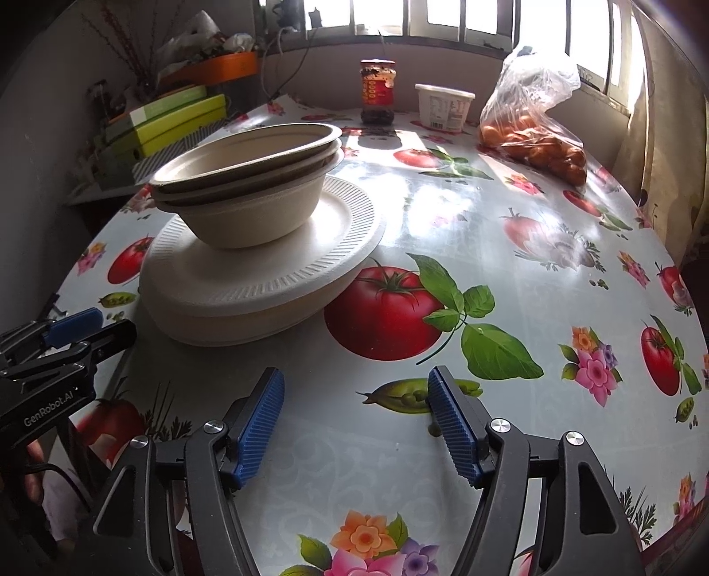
Input: Can you tell how far the spot at (x=334, y=231) is from the camera? (Unit: metres)
Output: 0.174
Input: the camera and the spot at (x=574, y=291) less than 0.1 m apart? (Y/N)
Output: N
Input: What is the depth value of the spot at (x=360, y=160)? (Unit: metres)
Output: 0.304
Input: Is the spot at (x=531, y=99) or is the spot at (x=438, y=488) the farther one from the camera?
Output: spot at (x=531, y=99)
